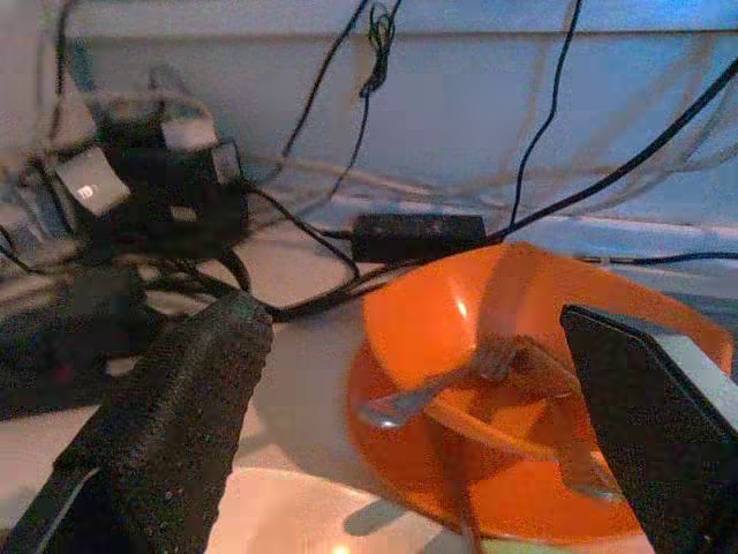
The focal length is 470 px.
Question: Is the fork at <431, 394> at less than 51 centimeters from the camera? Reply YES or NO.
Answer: YES.

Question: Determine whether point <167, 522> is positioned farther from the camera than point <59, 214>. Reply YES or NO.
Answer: NO.

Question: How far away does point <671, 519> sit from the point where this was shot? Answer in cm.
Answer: 6.8

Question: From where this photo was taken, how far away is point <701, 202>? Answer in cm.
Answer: 41.6

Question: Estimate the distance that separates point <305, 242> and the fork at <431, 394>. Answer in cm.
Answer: 32.1

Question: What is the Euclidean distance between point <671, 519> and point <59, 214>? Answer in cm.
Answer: 59.7

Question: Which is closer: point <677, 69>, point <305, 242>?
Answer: point <677, 69>

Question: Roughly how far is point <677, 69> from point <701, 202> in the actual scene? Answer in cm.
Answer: 12.6

